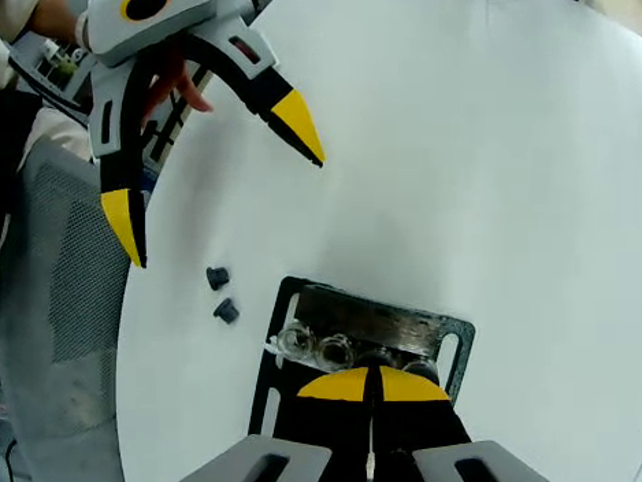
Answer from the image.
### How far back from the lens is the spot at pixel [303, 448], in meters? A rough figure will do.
It's about 0.05 m away.

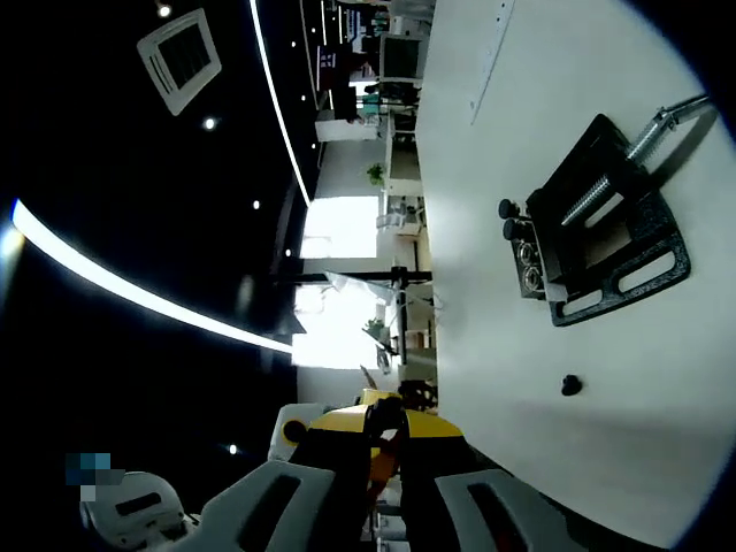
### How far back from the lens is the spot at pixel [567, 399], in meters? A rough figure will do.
It's about 0.15 m away.

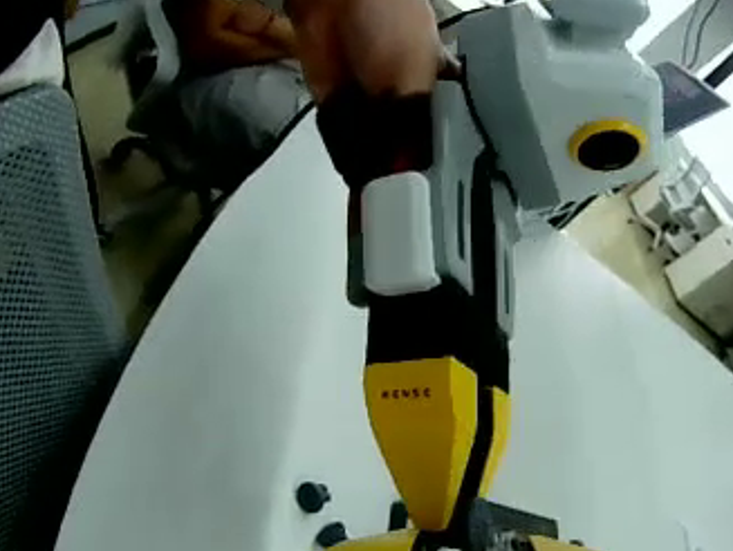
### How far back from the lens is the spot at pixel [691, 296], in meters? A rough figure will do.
It's about 3.03 m away.

